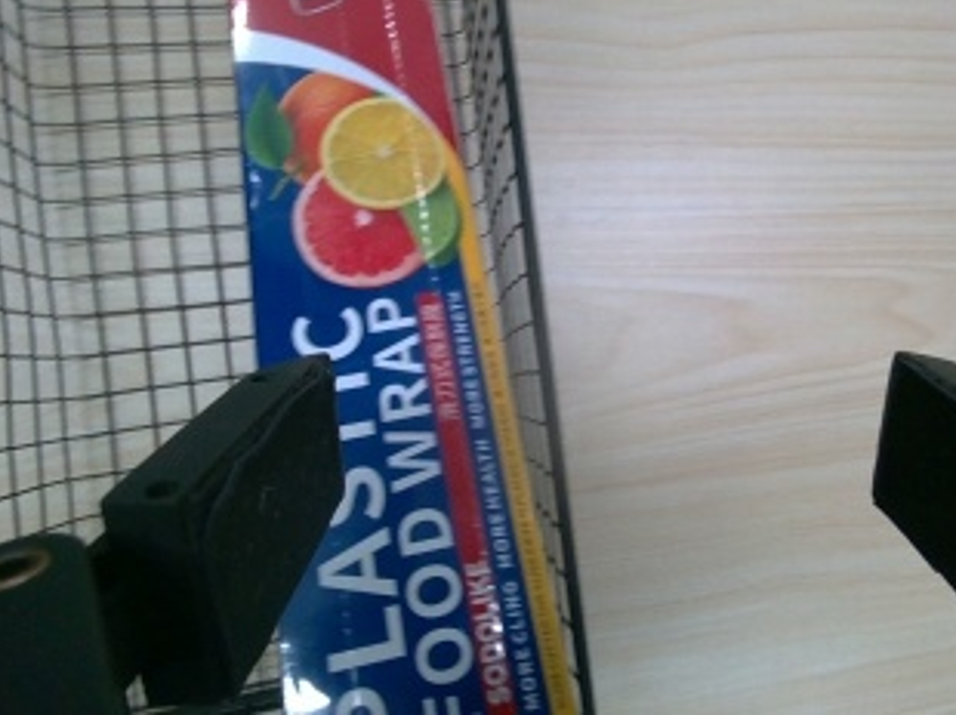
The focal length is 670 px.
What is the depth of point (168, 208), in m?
0.225
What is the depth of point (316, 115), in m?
0.157
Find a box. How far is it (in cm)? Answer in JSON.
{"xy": [387, 285], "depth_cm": 14.4}
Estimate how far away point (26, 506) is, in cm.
21.0
